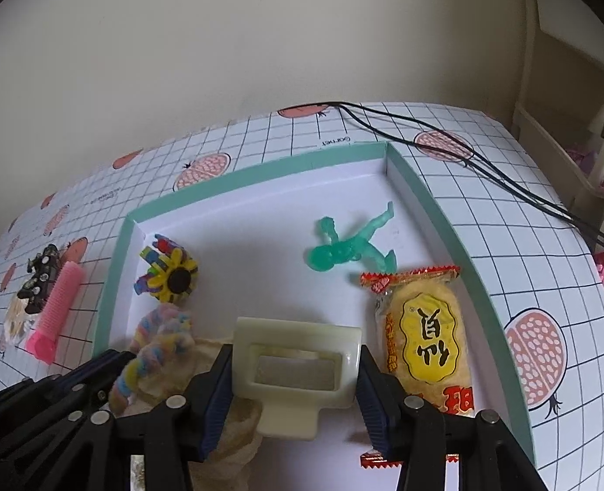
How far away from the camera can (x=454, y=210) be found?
185mm

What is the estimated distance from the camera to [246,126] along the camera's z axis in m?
0.32

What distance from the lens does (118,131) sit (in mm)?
373

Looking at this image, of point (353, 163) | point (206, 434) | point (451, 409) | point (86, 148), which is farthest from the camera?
point (86, 148)

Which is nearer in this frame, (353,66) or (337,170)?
(337,170)

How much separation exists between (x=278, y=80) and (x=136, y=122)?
25.1cm

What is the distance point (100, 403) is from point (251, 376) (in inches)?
3.32

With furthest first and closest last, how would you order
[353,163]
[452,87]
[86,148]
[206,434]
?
[86,148], [452,87], [353,163], [206,434]

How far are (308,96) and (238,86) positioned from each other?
105mm

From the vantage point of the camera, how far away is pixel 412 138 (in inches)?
9.86

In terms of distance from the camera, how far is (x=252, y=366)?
3.86 inches

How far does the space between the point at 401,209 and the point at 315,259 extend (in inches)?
3.09

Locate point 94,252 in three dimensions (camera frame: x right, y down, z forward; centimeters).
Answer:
(-22.8, -0.1, 23.3)

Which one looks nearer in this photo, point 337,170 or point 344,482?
point 344,482

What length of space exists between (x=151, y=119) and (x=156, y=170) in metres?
0.15

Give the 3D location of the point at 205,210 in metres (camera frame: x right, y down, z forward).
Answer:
(-0.081, -0.031, 0.216)

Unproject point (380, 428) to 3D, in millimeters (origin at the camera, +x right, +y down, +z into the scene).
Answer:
(25, 55, 65)

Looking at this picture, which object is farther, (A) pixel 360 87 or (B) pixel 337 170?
(A) pixel 360 87

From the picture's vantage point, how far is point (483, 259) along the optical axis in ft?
0.51

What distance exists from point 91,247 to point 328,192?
0.26 metres

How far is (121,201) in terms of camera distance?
0.28 metres

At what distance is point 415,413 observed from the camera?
0.07m

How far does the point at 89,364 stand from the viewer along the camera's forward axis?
0.10 m
